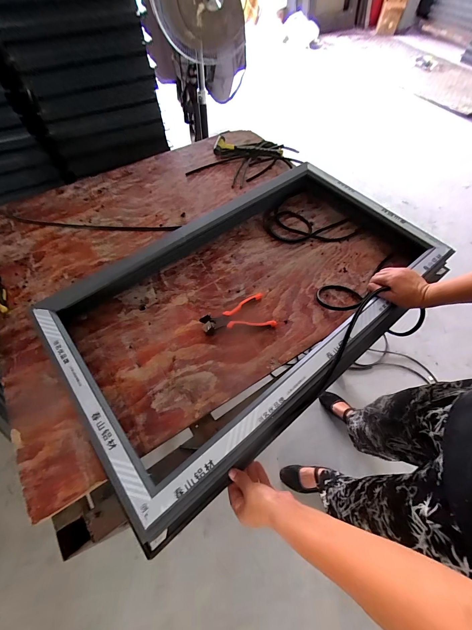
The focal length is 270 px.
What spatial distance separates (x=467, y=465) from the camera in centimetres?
33.0

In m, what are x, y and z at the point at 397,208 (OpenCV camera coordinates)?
(1.257, -0.825, 2.081)

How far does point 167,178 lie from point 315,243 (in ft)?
1.849

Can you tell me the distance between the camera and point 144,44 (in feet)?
3.417

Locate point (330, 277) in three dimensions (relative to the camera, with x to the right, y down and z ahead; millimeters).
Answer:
(255, -101, 719)

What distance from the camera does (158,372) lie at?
22.64 inches

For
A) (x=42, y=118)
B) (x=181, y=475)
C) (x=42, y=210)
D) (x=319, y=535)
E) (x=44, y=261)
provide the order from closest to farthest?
1. (x=319, y=535)
2. (x=181, y=475)
3. (x=44, y=261)
4. (x=42, y=210)
5. (x=42, y=118)

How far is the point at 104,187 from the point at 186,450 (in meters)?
0.850

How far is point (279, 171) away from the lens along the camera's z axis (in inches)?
39.26

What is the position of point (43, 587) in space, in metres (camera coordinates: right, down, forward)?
(-0.651, 0.921, 0.905)

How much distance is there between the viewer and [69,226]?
79.4 cm

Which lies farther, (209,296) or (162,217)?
(162,217)

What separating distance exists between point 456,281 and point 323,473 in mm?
862

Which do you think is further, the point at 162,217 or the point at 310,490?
the point at 310,490

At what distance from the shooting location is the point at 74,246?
0.752 m

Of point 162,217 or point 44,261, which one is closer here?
point 44,261

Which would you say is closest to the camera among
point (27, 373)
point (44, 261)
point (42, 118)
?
point (27, 373)

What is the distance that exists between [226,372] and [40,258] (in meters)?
0.603

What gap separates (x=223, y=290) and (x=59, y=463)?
0.486 meters

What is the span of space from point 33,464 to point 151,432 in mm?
211

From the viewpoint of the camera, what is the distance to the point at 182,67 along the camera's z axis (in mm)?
1870

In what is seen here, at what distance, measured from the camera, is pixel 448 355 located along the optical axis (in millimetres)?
1370

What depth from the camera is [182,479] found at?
0.411 meters
